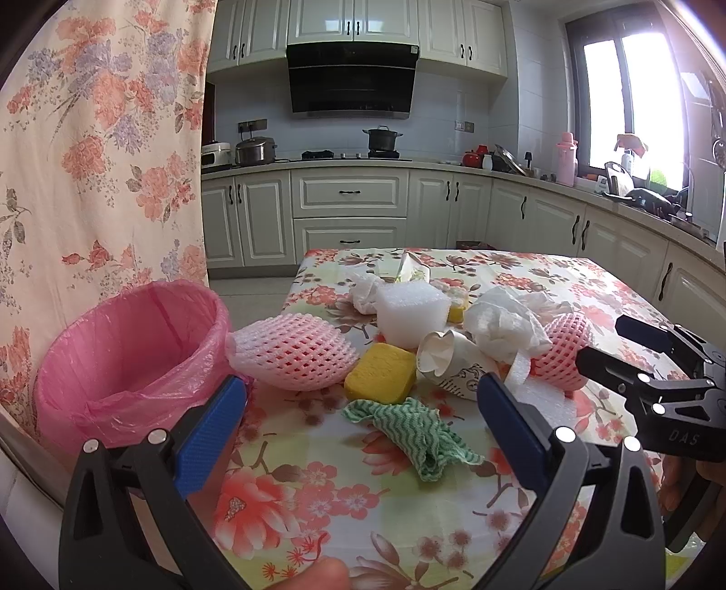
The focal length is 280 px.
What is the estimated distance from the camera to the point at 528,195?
1.248 meters

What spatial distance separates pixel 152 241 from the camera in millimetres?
432

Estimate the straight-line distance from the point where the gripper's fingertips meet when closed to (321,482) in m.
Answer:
0.115

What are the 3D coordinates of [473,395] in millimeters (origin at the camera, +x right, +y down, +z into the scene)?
(103, 88, 231)

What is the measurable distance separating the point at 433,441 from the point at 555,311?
0.222 metres

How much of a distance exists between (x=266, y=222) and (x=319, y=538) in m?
1.814

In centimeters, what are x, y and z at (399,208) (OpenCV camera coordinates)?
(24.1, -57.3, 171.1)

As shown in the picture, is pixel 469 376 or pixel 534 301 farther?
pixel 534 301

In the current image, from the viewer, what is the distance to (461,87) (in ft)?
5.667

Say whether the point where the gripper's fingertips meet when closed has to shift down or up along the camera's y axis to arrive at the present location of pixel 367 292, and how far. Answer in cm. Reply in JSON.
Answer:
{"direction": "up", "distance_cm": 4.3}

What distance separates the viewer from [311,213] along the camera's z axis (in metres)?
1.707

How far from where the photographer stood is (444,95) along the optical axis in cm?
177.5

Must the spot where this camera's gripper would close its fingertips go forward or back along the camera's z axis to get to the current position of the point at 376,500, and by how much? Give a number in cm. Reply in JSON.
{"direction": "forward", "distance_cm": 3.1}

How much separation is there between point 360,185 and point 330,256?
1.232m

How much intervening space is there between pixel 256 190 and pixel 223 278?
2.320 feet

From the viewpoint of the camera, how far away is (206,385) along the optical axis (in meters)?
0.178

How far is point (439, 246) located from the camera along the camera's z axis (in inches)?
72.10

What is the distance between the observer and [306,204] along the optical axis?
66.02 inches

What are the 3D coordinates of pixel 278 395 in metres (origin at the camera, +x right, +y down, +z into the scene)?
(-0.079, 0.093, 0.249)

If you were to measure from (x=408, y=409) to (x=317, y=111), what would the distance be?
2269 mm

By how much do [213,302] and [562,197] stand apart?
136.5cm

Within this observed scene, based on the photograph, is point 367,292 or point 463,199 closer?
point 367,292

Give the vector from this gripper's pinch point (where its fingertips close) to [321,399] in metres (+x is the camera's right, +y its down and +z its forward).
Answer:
(-0.037, 0.059, 0.118)

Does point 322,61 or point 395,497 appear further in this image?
point 322,61

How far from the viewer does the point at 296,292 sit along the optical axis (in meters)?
0.429

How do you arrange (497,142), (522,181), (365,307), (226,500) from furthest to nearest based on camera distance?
(497,142)
(522,181)
(365,307)
(226,500)

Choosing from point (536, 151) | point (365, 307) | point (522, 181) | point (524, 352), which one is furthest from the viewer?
point (536, 151)
